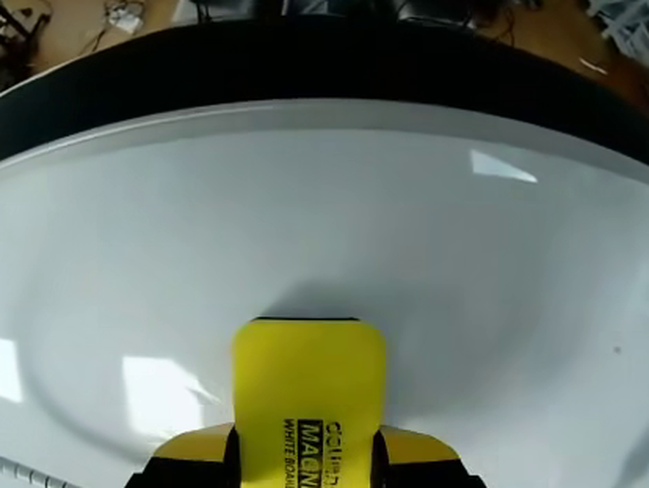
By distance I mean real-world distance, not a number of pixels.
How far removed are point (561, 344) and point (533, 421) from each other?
0.136ft

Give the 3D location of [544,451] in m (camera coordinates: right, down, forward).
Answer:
(0.122, 0.105, 0.122)

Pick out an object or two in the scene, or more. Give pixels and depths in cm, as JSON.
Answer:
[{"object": "yellow eraser", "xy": [309, 391], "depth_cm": 8.9}, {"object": "whiteboard", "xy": [80, 264], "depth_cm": 12.6}]

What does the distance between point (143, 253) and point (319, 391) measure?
95mm

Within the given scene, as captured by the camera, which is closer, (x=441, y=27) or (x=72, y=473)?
(x=72, y=473)

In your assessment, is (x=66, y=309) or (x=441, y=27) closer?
(x=66, y=309)

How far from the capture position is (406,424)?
12.3 cm

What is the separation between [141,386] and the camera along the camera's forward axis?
0.393 ft

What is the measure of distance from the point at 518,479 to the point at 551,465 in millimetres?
25

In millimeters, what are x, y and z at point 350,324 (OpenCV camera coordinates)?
(8, 23, 95)

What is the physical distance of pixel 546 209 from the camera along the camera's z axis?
14.0cm

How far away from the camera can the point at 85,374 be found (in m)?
0.119

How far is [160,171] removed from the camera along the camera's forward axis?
5.28 inches

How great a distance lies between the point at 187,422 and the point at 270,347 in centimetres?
6.9

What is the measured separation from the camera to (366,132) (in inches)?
5.53

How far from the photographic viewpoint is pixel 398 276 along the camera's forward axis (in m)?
0.132

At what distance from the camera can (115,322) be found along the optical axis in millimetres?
123

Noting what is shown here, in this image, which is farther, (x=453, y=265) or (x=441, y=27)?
(x=441, y=27)
